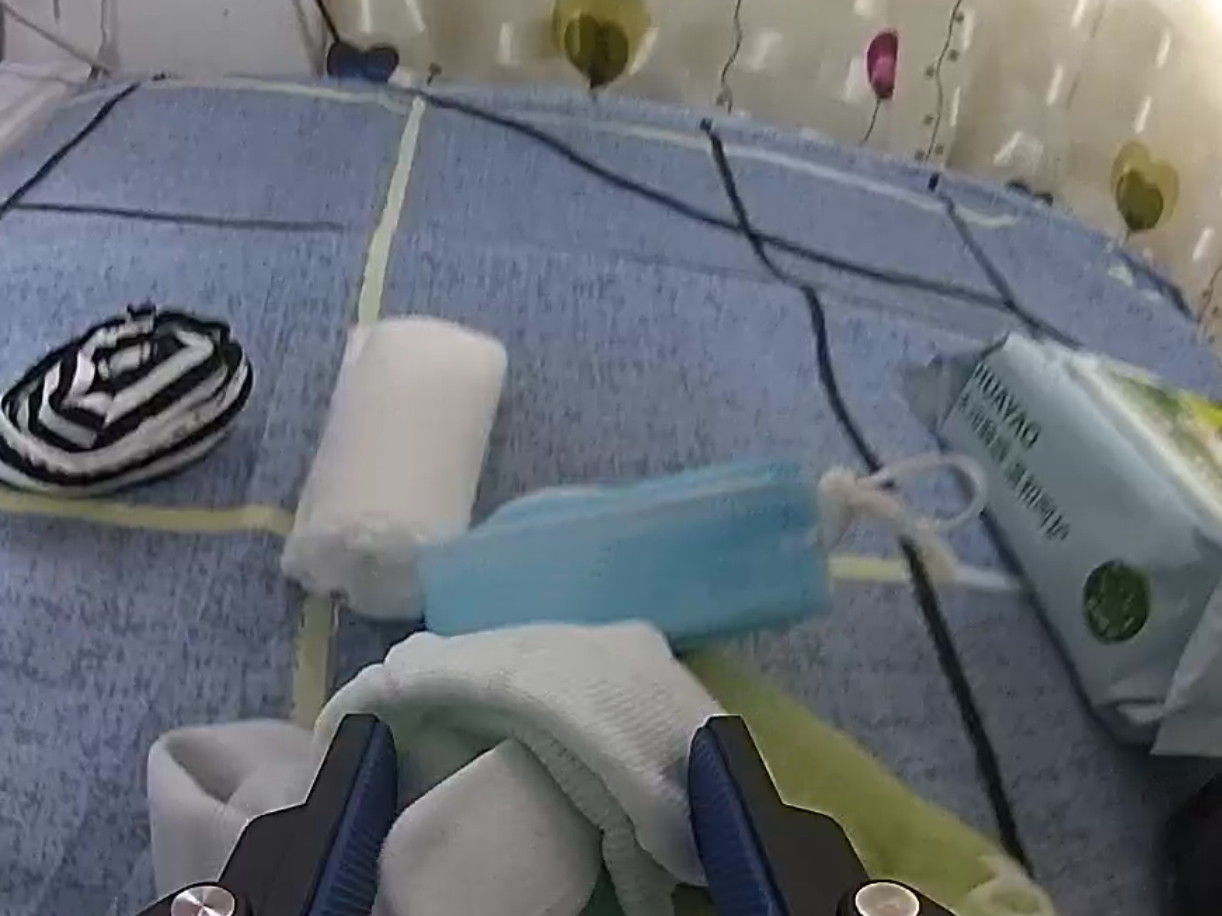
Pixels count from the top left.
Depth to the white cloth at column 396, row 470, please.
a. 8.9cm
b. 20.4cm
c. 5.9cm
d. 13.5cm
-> b. 20.4cm
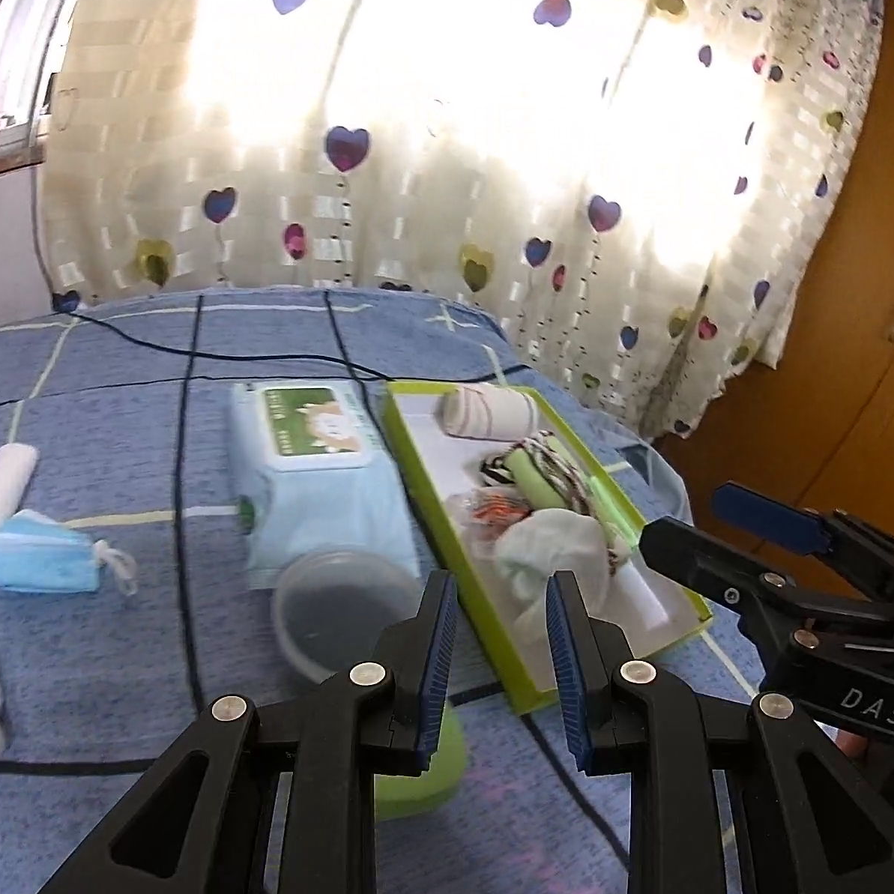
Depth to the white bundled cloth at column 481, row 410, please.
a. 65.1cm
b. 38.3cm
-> b. 38.3cm
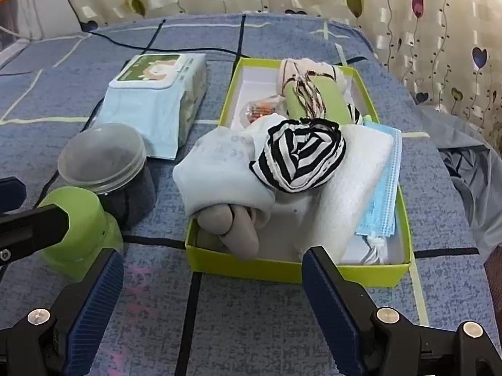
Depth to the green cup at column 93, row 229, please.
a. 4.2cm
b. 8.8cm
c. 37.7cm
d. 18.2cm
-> d. 18.2cm
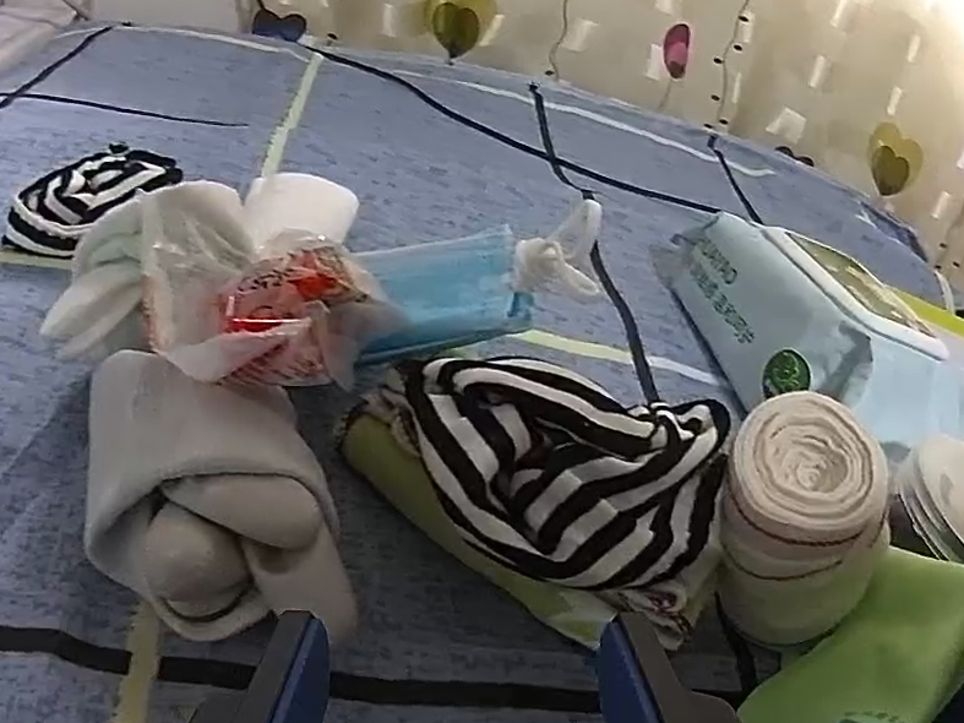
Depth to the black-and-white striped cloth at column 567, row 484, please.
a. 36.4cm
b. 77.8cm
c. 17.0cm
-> c. 17.0cm
